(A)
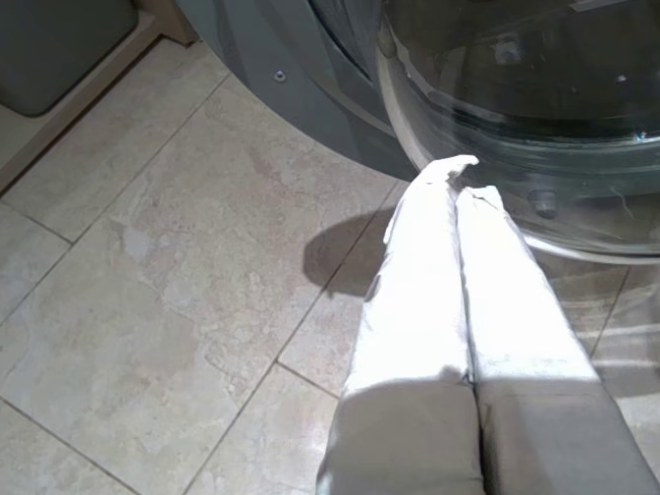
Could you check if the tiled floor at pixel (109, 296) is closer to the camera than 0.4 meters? no
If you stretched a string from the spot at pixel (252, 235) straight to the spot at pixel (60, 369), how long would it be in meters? 0.275
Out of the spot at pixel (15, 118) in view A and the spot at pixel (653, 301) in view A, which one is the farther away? spot at pixel (15, 118) in view A
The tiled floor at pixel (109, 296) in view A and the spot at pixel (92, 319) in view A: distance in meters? 0.034
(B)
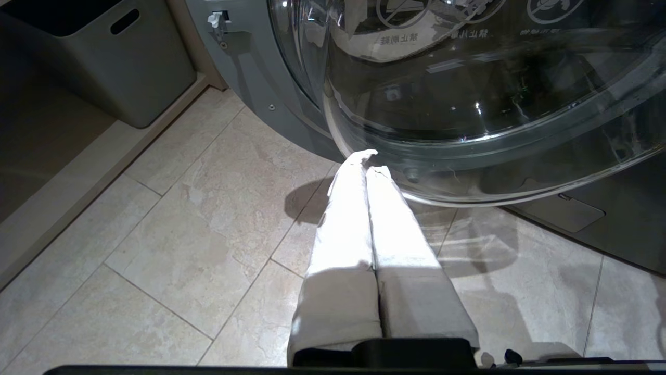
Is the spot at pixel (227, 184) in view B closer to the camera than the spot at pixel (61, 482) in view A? no
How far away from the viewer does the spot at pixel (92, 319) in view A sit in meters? 0.812
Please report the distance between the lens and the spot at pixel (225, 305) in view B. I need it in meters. 0.699
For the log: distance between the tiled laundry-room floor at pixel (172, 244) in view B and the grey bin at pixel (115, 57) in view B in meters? 0.429
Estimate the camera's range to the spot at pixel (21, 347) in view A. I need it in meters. 0.806
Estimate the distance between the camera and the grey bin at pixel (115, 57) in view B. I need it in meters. 0.734
